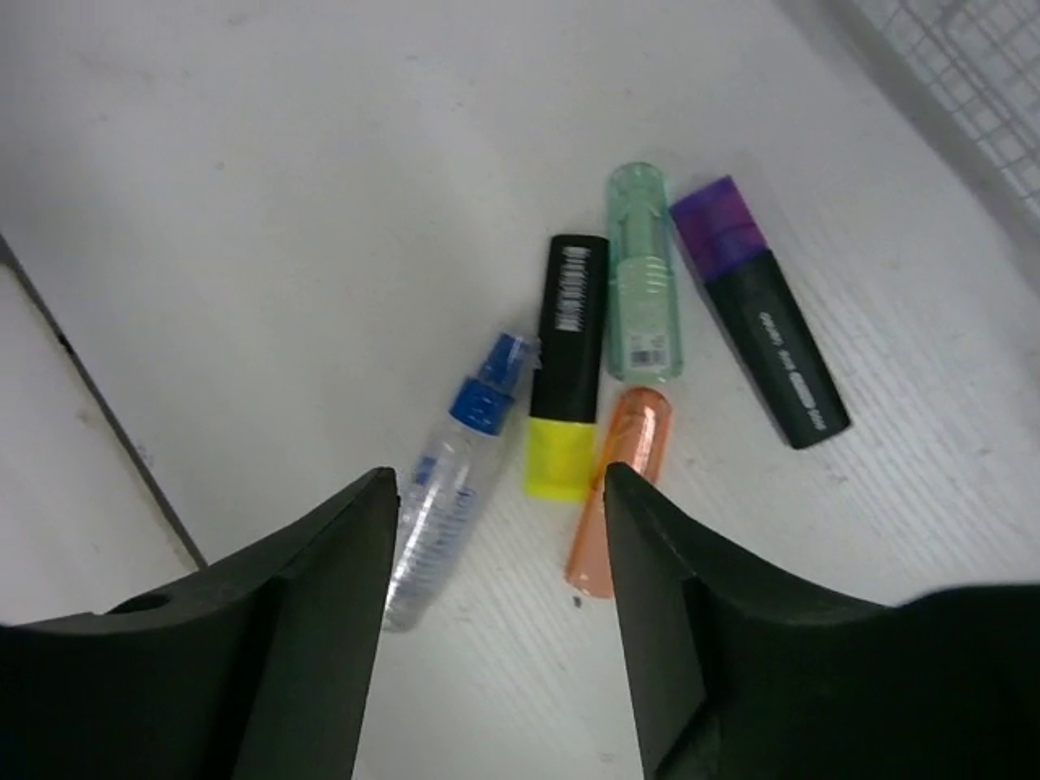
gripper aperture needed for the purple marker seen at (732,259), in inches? 1.0 inches
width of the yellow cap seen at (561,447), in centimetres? 2.6 centimetres
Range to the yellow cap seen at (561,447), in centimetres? 25.3 centimetres
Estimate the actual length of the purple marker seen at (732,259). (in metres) 0.103 metres
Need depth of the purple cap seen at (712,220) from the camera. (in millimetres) 235 millimetres
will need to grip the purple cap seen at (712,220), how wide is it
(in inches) 1.0 inches
